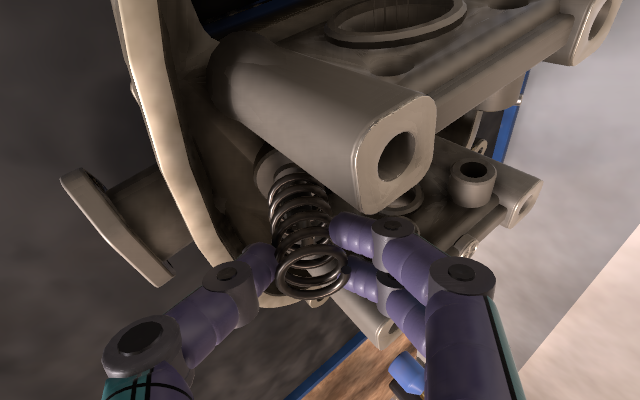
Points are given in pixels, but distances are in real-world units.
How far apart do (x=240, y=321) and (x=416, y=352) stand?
3.485 feet

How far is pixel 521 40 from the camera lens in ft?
0.251

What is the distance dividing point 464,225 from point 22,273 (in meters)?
0.182

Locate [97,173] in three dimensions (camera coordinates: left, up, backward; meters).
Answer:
(0.090, 0.011, -0.125)

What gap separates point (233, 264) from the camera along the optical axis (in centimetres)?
8.1

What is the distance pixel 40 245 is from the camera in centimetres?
12.6

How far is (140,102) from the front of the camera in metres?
0.072

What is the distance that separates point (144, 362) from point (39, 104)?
0.101 metres

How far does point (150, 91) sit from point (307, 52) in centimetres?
4.3

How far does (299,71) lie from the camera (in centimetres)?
7.1

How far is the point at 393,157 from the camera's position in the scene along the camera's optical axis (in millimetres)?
66

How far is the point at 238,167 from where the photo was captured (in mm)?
115

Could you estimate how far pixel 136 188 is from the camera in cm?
10.7

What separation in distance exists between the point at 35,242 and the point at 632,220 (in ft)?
1.446

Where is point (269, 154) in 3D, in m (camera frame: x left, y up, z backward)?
(0.018, 0.016, -0.112)

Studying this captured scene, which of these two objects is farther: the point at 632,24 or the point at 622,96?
the point at 622,96

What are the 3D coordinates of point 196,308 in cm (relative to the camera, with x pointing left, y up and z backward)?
(2.7, -2.4, -6.7)

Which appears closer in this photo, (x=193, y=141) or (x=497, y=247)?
(x=193, y=141)

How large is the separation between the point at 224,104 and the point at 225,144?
0.018m

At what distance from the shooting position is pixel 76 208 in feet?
0.417

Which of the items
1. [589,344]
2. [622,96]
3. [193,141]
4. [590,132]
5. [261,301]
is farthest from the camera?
[589,344]

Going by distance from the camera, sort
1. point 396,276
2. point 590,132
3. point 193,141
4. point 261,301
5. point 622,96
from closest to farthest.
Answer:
1. point 396,276
2. point 193,141
3. point 261,301
4. point 622,96
5. point 590,132
